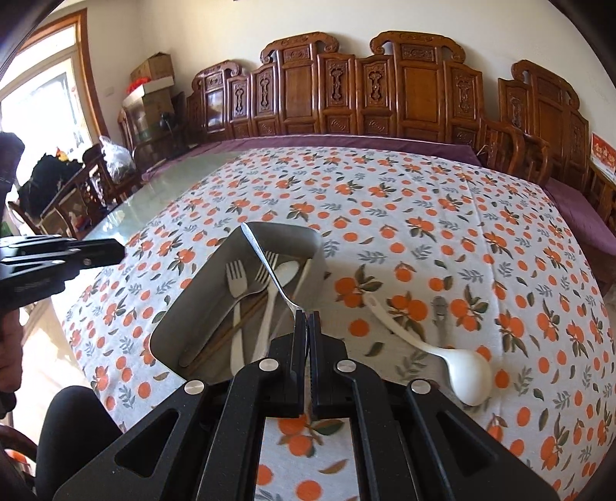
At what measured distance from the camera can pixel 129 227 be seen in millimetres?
505

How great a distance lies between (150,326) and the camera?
0.868ft

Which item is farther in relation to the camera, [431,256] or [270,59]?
[270,59]

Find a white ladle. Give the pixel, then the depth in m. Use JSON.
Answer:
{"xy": [443, 353], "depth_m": 0.181}

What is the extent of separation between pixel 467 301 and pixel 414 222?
0.533ft

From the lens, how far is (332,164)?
55.9 cm

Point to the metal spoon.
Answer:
(270, 270)

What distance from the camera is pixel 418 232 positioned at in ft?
1.085

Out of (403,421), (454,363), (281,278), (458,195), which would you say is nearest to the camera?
(403,421)

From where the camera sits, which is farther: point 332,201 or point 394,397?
point 332,201

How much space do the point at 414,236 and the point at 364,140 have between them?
92.5 centimetres

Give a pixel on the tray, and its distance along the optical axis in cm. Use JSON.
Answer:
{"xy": [193, 305], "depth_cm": 24.5}

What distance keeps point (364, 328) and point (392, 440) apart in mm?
196

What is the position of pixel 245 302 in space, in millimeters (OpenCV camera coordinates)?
(-73, 50, 276)

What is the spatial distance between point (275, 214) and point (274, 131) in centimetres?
121.4

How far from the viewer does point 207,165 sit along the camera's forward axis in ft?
2.421

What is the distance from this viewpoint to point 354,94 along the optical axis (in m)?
1.053

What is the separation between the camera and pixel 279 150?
71.1cm

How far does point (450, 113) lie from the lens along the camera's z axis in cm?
87.6

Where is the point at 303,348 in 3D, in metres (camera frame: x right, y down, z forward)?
(-0.001, 0.035, 0.089)
